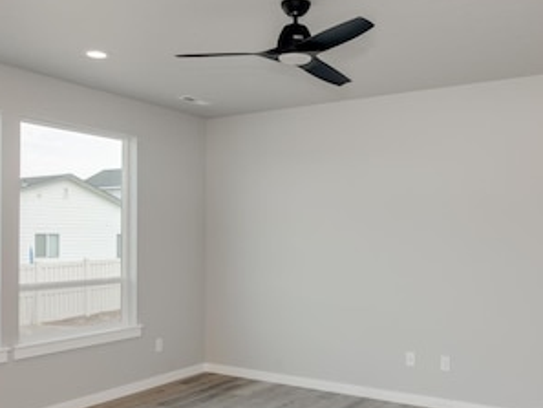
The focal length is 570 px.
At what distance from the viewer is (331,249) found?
5.38 metres

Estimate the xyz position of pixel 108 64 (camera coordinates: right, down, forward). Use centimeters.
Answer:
(-119, -102, 432)

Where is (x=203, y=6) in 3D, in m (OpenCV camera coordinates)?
(-0.36, -1.07, 3.17)

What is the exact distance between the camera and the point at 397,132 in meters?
5.05

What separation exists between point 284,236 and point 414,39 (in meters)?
2.58

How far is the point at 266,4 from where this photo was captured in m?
3.12

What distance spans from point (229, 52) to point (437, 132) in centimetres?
197

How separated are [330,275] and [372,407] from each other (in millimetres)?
1235

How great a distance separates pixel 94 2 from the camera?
319 cm

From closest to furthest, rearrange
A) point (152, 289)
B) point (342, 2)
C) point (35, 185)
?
1. point (342, 2)
2. point (35, 185)
3. point (152, 289)

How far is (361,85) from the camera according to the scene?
15.6 feet

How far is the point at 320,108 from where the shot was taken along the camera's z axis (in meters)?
5.49

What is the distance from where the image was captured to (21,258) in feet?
14.9

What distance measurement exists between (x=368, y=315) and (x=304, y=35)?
2.97 m

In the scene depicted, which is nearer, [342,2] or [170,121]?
[342,2]

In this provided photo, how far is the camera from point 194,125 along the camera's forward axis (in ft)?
20.0

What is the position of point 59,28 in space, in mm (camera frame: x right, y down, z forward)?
(-1281, -1064, 3582)

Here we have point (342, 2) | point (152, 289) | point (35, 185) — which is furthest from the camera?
point (152, 289)

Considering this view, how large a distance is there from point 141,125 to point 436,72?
2721mm

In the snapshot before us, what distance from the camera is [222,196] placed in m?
6.11

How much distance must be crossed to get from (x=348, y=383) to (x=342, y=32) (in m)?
3.50

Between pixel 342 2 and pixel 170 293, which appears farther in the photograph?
pixel 170 293
